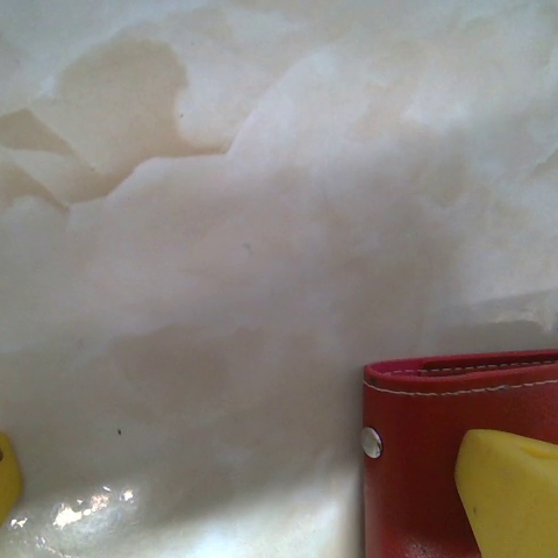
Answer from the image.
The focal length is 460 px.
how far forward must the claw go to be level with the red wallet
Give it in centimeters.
Around 0.8 centimetres.

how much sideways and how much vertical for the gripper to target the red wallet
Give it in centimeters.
Right 6.7 centimetres / up 0.8 centimetres.

